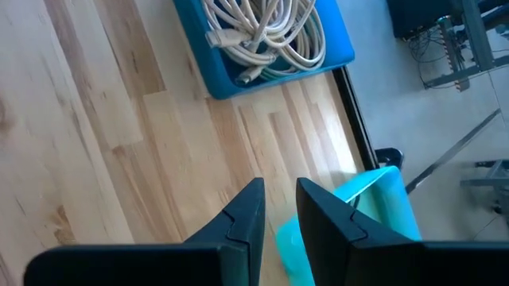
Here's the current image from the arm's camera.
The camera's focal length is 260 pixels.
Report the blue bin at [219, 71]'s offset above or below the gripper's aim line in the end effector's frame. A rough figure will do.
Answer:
Up by 3 cm.
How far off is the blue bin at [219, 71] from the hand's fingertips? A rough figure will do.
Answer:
22 cm.
